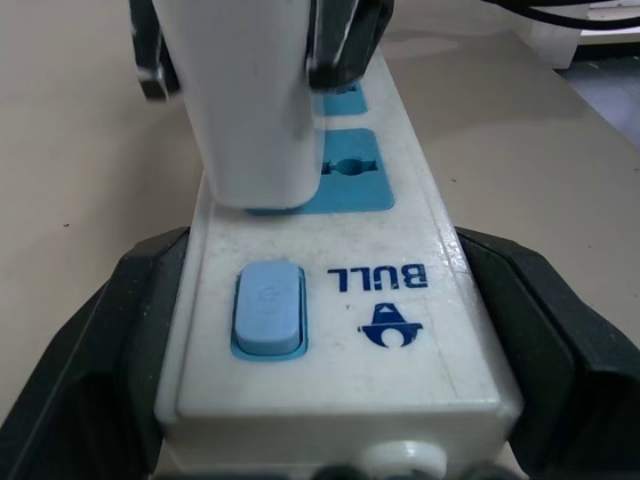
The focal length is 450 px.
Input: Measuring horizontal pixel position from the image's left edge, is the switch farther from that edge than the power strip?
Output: No
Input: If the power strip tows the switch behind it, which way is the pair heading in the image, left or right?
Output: Right
